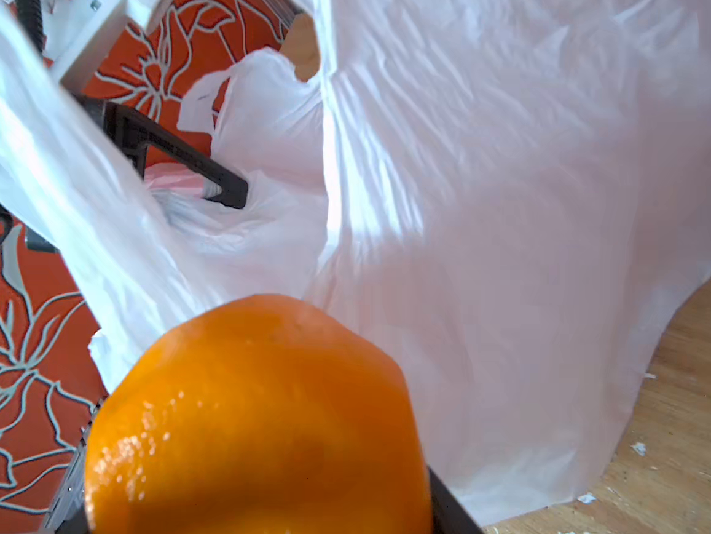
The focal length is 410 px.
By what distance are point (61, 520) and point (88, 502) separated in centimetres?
82.2

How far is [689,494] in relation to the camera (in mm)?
290

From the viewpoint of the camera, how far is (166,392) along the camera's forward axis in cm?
6.3

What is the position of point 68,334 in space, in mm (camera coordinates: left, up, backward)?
(460, -102, -587)

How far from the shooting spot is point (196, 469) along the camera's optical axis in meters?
0.062

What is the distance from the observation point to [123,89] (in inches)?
22.40

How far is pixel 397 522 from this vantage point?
7.0cm

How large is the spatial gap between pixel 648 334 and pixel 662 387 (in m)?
0.032

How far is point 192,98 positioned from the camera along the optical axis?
2.148 ft

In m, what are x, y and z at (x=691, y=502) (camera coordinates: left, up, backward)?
(-0.187, -0.125, -0.288)

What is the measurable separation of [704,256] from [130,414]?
1.130 feet

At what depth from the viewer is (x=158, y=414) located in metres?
0.062

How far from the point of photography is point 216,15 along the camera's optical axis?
25.77 inches

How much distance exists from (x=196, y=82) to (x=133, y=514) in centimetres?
72.1

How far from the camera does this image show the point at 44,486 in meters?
0.614

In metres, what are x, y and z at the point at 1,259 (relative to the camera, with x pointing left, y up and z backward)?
(0.496, 0.008, -0.492)
